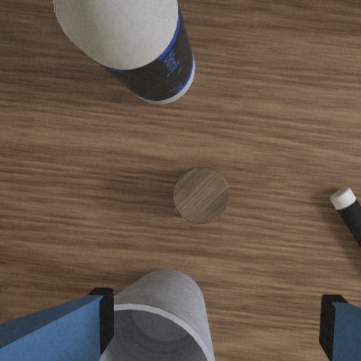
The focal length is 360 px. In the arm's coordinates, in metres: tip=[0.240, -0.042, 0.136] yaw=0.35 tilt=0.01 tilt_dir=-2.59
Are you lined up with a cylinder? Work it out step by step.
Cylinder: pixel (201, 195)
Spot straight below the gripper: (221, 237)
Gap right in the image ≈ -0.014 m
Gap up in the image ≈ 0.038 m
Image right, in the arm's axes = (cos(yaw), sin(yaw)) = (cos(0.35), sin(0.35)) = (0.939, 0.343)
Image up, in the arm's axes = (-sin(yaw), cos(yaw)) = (-0.343, 0.939)
Move = gap right * image right + gap up * image up = -0.014 * (0.939, 0.343) + 0.038 * (-0.343, 0.939) = (-0.026, 0.031) m
New position = tip + move = (0.240, -0.042) + (-0.026, 0.031) = (0.214, -0.011) m
Distance to move = sqrt((-0.026)^2 + 0.031^2) = 0.040 m
Lined up (within 0.02 m)? 0.040 >= 0.02, so no
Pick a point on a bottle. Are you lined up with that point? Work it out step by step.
Bottle: pixel (133, 42)
Spot straight below the gripper: (221, 237)
Gap right in the image ≈ -0.041 m
Gap up in the image ≈ 0.111 m
Image right, in the arm's axes = (cos(yaw), sin(yaw)) = (cos(0.35), sin(0.35)) = (0.939, 0.343)
Image up, in the arm's axes = (-sin(yaw), cos(yaw)) = (-0.343, 0.939)
Move = gap right * image right + gap up * image up = -0.041 * (0.939, 0.343) + 0.111 * (-0.343, 0.939) = (-0.077, 0.090) m
New position = tip + move = (0.240, -0.042) + (-0.077, 0.090) = (0.163, 0.048) m
Distance to move = sqrt((-0.077)^2 + 0.090^2) = 0.118 m
Lined up (within 0.02 m)? 0.118 >= 0.02, so no
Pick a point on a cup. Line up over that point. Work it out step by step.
Cup: pixel (154, 360)
Spot straight below the gripper: (221, 237)
Gap right in the image ≈ -0.048 m
Gap up in the image ≈ -0.092 m
Image right, in the arm's axes = (cos(yaw), sin(yaw)) = (cos(0.35), sin(0.35)) = (0.939, 0.343)
Image up, in the arm's axes = (-sin(yaw), cos(yaw)) = (-0.343, 0.939)
Move = gap right * image right + gap up * image up = -0.048 * (0.939, 0.343) + (-0.092) * (-0.343, 0.939) = (-0.014, -0.103) m
New position = tip + move = (0.240, -0.042) + (-0.014, -0.103) = (0.226, -0.145) m
Distance to move = sqrt((-0.014)^2 + (-0.103)^2) = 0.104 m
Lined up before moving (within 0.02 m)? 0.104 >= 0.02, so no
